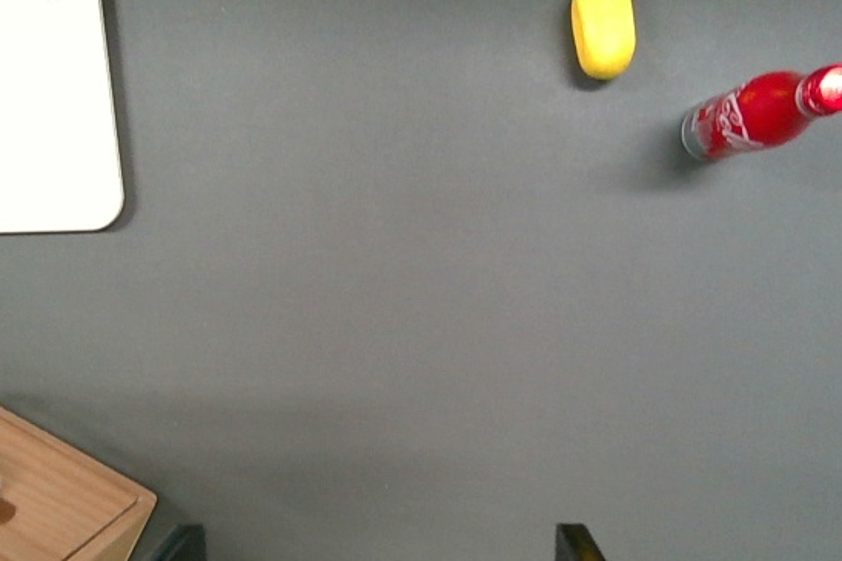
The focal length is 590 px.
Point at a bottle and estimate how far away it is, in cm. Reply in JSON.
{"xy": [761, 116], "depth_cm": 39.3}
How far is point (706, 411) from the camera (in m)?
0.57
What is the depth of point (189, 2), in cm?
52.6
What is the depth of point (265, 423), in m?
0.60
